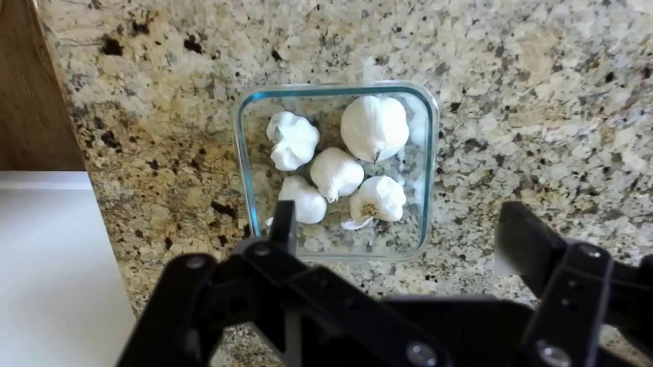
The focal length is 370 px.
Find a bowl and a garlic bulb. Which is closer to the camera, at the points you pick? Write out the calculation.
Bowl: at (393, 241), depth: about 41.2 cm
Garlic bulb: at (373, 123), depth: about 31.2 cm
Compare the depths: 31.2 < 41.2
Answer: garlic bulb
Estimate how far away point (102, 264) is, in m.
0.965
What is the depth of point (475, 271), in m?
0.419
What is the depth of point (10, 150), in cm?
148.5
